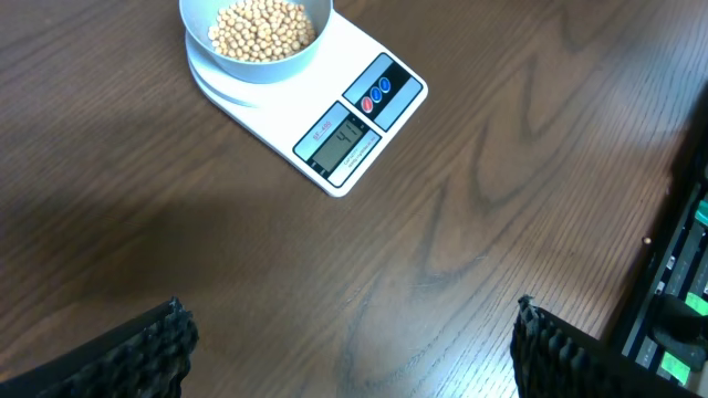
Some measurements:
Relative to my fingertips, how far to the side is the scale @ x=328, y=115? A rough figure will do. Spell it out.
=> Left by one inch
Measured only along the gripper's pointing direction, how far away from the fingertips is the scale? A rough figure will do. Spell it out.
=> Ten inches
